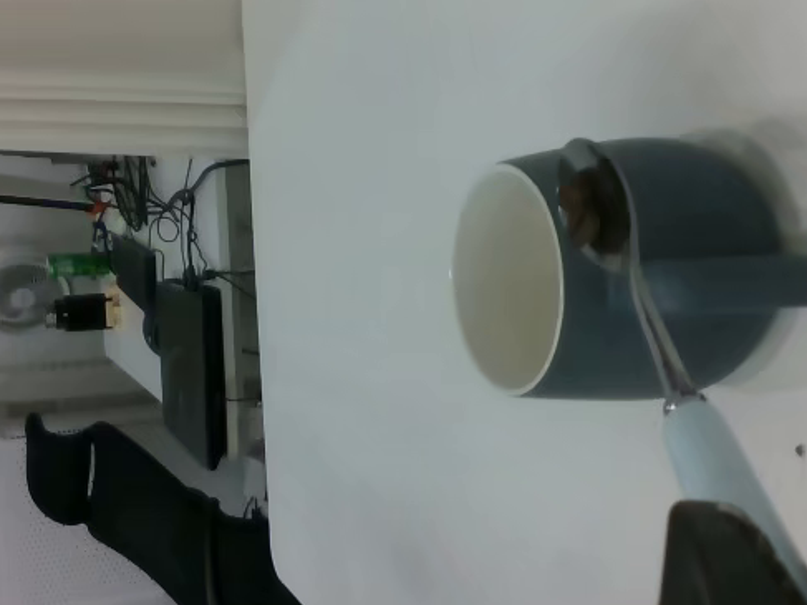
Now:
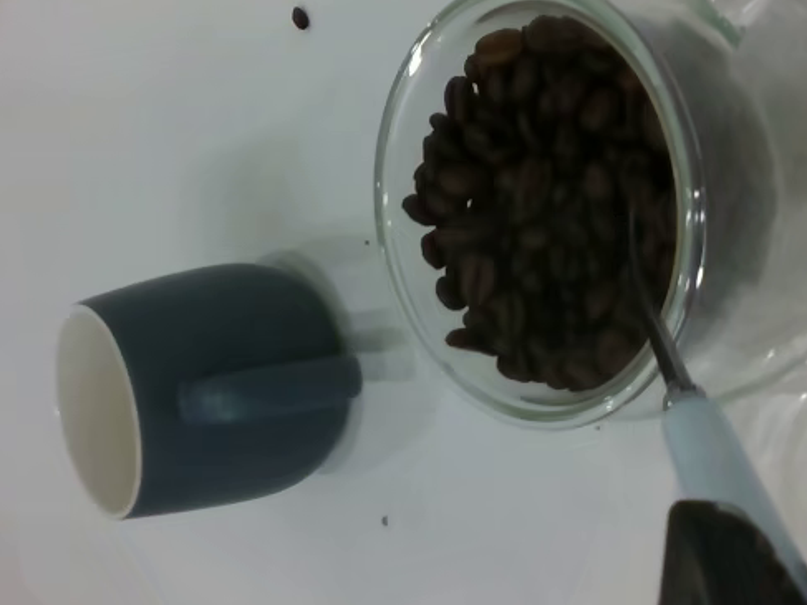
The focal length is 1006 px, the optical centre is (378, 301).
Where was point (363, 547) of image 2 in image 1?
[764, 473]
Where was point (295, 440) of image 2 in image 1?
[719, 343]
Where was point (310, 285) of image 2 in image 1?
[749, 173]
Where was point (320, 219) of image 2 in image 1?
[780, 96]
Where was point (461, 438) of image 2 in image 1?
out of view
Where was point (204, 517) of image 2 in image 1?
[551, 407]
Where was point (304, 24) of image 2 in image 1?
out of view
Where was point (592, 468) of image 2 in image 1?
out of view
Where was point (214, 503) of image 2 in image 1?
[611, 396]
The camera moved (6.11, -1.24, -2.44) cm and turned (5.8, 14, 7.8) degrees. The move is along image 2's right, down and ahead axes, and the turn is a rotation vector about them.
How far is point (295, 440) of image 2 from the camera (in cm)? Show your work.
Match in image 1: (719, 343)
Lens distortion: small
With the camera's turn undone = (719, 343) rotated by (-5.8, -14, -7.8) degrees = (472, 413)
Parallax in x = 472 − 295 = 177 px
Pixels from centre = 472 − 378 = 94 px
Depth = (focal length × move right − pixels from centre × move ahead) ÷ parallax = (1006 × 6.11 − 94 × (-2.44)) ÷ 177 = (6146.66 − (-229.36)) ÷ 177 = 6376.02 ÷ 177 = 36.0 cm
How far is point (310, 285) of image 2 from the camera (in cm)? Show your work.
Match in image 1: (749, 173)
Lens distortion: small
With the camera's turn undone = (749, 173) rotated by (-5.8, -14, -7.8) degrees = (474, 250)
Parallax in x = 474 − 310 = 164 px
Pixels from centre = 474 − 378 = 96 px
Depth = (focal length × move right − pixels from centre × move ahead) ÷ parallax = (1006 × 6.11 − 96 × (-2.44)) ÷ 164 = (6146.66 − (-234.24)) ÷ 164 = 6380.9 ÷ 164 = 38.9 cm
